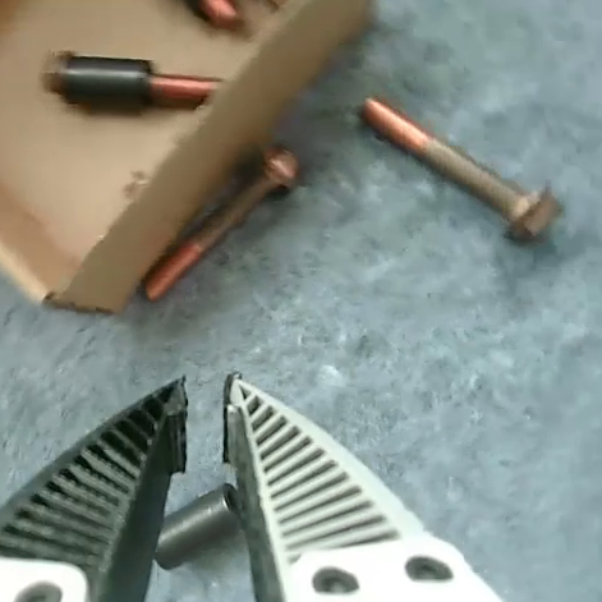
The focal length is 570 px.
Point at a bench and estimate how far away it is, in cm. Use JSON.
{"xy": [423, 385], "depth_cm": 19.5}
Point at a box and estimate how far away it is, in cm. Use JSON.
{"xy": [231, 115], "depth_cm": 18.9}
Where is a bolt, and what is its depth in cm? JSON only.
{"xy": [219, 224], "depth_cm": 21.5}
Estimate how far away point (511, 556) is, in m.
0.184
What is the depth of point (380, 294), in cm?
20.2
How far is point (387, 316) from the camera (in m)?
0.201
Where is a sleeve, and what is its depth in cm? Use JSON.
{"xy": [196, 527], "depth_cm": 20.1}
